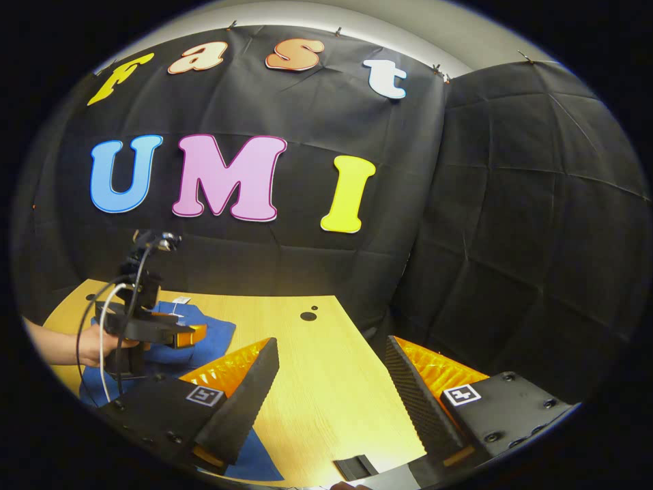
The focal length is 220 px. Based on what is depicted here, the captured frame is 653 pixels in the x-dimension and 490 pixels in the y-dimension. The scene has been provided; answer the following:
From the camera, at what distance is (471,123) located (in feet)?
1.847

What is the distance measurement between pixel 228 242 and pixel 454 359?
0.933m

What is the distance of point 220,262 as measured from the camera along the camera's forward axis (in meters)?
0.680

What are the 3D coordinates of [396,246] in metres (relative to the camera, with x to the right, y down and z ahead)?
(0.289, 0.007, 0.870)

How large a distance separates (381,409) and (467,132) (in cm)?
101.4

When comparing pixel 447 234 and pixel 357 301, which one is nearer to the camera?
pixel 447 234

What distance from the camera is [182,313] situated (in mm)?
533

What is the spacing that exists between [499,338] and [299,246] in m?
0.768

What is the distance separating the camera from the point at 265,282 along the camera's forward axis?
75.8cm

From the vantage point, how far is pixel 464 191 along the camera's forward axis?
0.650 meters

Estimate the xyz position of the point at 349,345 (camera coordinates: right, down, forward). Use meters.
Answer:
(0.064, 0.324, 0.555)

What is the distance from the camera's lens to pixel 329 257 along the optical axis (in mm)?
797

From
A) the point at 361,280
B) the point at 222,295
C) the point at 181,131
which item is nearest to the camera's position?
the point at 181,131

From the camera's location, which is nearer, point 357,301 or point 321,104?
point 321,104

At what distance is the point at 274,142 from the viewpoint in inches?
23.44

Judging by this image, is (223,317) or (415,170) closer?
(223,317)

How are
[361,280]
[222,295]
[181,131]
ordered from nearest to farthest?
[181,131]
[222,295]
[361,280]

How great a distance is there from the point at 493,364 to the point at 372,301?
24.35 inches

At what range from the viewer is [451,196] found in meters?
0.707

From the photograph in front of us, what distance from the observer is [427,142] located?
728 millimetres

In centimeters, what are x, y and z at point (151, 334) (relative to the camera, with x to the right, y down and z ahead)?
(-25.7, 14.6, 21.3)

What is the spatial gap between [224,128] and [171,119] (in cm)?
21.5

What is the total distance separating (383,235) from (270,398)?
2.374ft
